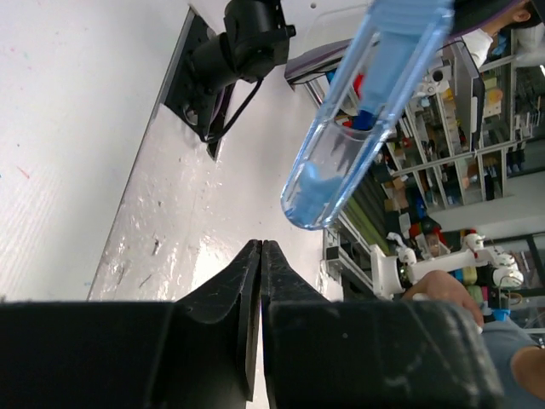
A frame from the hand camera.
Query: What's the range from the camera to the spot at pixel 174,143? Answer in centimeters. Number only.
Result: 40.5
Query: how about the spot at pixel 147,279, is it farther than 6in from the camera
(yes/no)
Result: Yes
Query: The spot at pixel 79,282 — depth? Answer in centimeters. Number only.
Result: 27.1
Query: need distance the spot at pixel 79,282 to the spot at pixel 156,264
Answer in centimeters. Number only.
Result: 8.1
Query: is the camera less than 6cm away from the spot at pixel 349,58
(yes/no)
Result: No
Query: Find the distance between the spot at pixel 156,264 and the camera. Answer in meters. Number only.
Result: 0.342
